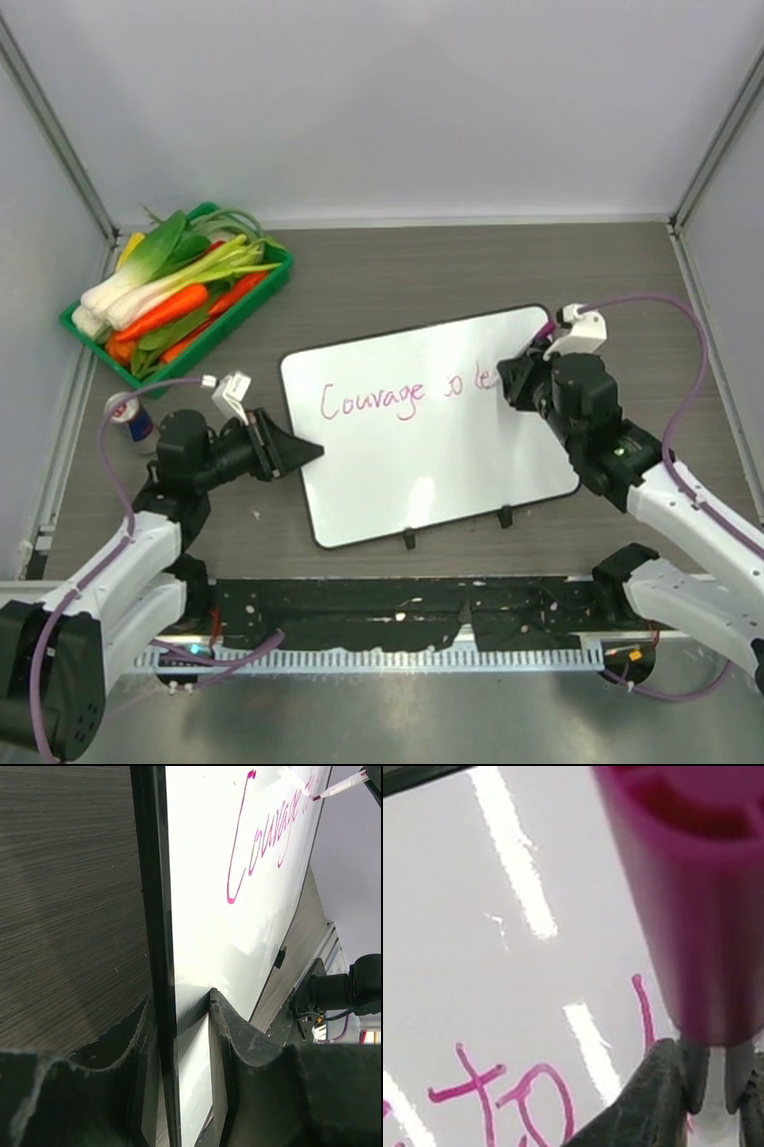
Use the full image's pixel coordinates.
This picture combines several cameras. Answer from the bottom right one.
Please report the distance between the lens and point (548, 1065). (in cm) 20.4 cm
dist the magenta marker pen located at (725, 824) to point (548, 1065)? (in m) 0.155 m
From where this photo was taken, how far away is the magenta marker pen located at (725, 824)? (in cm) 5.5 cm
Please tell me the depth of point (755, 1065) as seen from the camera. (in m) 0.125 m
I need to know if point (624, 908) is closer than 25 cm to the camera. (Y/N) Y
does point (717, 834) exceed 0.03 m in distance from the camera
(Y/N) Y
